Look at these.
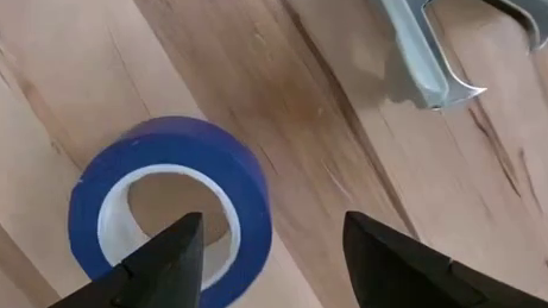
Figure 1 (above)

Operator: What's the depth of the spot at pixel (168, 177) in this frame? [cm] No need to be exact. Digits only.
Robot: 13
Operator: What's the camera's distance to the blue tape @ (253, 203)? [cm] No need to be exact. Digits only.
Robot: 11
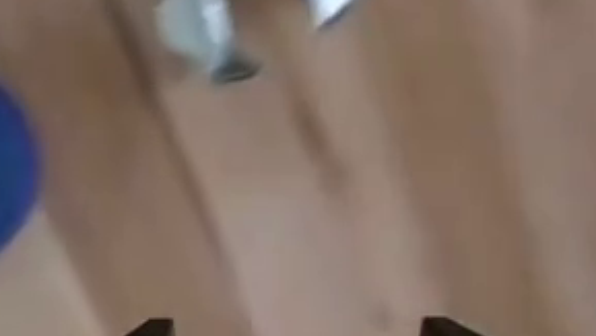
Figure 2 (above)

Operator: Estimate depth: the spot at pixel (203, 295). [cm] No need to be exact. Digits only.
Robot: 20
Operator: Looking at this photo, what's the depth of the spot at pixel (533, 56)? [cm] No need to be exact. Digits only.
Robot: 20
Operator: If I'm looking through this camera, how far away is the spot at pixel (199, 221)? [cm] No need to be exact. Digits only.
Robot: 20
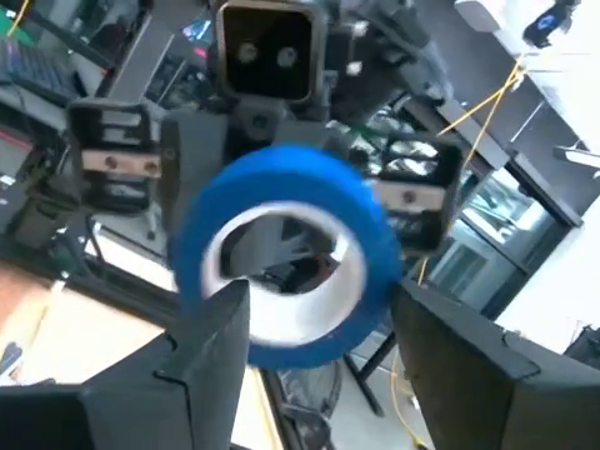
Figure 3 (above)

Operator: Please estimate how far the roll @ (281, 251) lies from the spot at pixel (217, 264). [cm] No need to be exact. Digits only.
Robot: 4
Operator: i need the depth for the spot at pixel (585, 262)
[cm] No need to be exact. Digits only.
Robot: 388
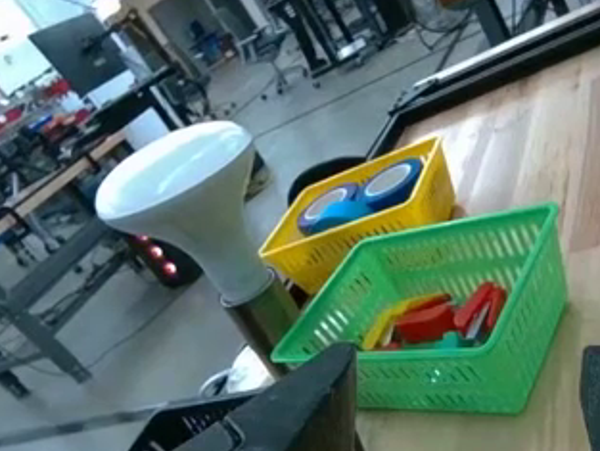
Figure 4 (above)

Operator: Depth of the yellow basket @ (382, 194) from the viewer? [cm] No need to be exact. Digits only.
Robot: 51
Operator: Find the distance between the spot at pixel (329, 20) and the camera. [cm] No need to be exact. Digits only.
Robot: 489
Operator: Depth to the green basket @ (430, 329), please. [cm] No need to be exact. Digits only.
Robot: 38
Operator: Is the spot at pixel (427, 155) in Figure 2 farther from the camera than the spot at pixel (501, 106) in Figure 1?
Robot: Yes
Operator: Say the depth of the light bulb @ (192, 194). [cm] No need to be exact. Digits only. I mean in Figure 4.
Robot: 34
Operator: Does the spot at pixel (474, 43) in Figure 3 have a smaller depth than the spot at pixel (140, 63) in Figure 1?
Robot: No
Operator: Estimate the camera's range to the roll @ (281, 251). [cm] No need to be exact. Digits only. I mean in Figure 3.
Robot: 15
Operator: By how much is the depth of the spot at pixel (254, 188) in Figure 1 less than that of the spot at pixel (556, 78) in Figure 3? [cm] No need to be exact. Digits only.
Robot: 347
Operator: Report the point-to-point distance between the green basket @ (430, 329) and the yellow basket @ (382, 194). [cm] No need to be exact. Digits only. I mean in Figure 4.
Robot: 15
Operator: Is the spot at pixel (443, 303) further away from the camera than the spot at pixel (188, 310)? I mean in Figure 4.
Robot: No
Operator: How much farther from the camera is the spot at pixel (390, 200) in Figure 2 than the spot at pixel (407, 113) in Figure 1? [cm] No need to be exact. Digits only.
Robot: 7
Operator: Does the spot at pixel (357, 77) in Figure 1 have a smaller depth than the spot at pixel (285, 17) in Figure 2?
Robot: Yes
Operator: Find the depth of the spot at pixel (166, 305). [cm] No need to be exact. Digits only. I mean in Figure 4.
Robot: 344
